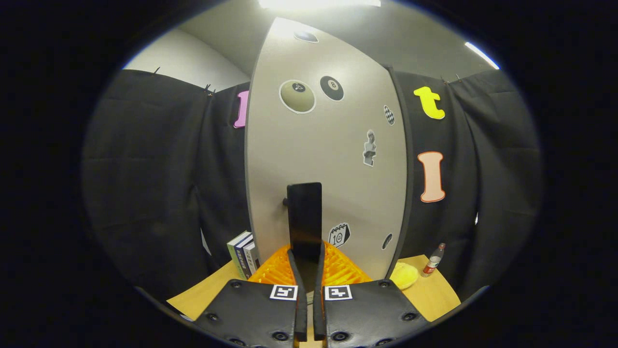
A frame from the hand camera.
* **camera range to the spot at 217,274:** 27 cm
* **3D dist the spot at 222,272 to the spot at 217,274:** 2 cm
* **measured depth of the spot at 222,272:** 29 cm
